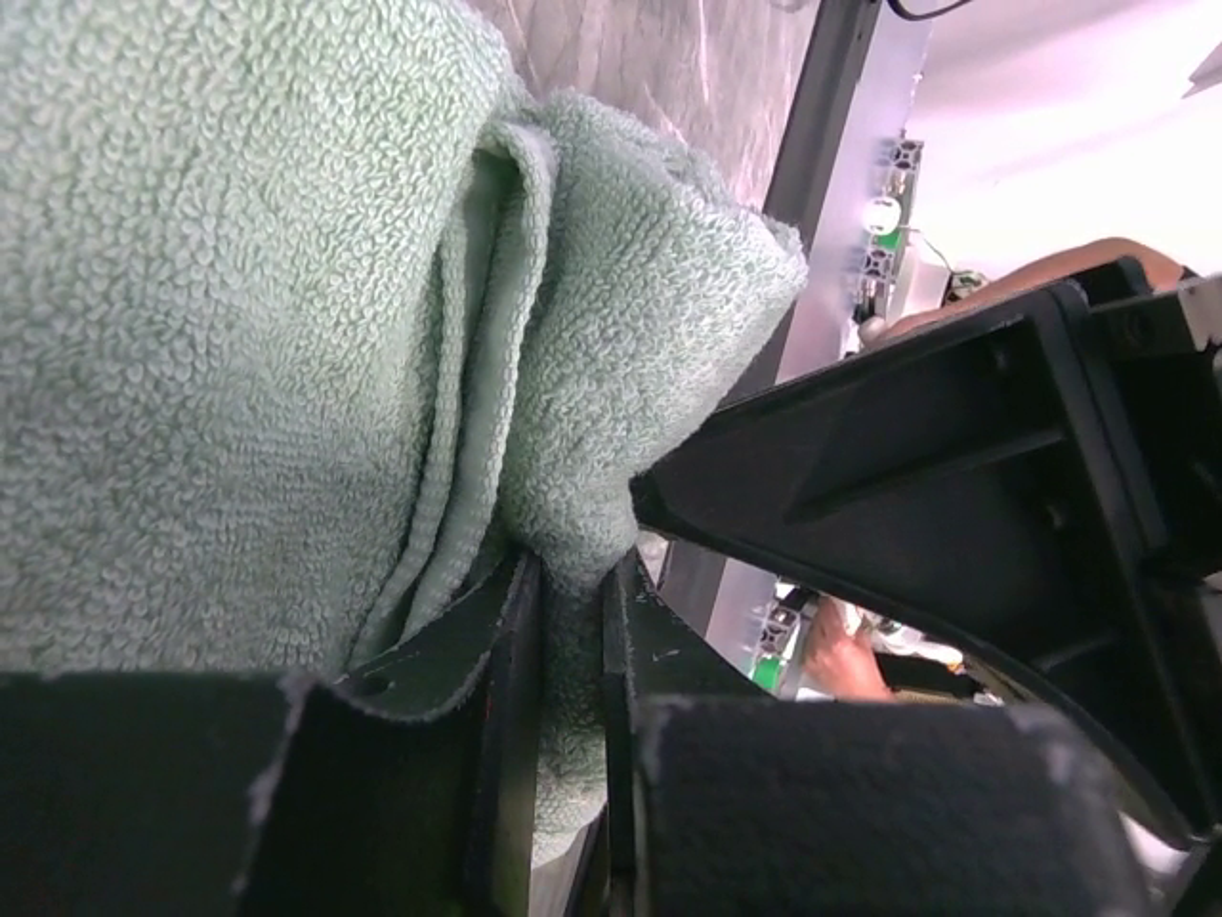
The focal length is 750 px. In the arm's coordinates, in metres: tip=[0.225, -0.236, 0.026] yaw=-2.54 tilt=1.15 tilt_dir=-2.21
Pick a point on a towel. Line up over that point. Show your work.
Towel: at (363, 314)
Spot straight below the gripper: (501, 527)
Error right in the picture ≈ -0.029 m
Error up in the picture ≈ 0.058 m
Picture right, in the arm's axes = (cos(yaw), sin(yaw)) = (cos(-2.54), sin(-2.54)) = (-0.824, -0.566)
Picture up, in the arm's axes = (-sin(yaw), cos(yaw)) = (0.566, -0.824)
Move = error right × picture right + error up × picture up = -0.029 × (-0.824, -0.566) + 0.058 × (0.566, -0.824) = (0.057, -0.031) m
Goal = tip + move = (0.225, -0.236) + (0.057, -0.031) = (0.282, -0.267) m
Distance to move = √(0.057² + (-0.031)²) = 0.065 m
Lined up to begin with (within 0.02 m)? 0.065 ≥ 0.02, so no
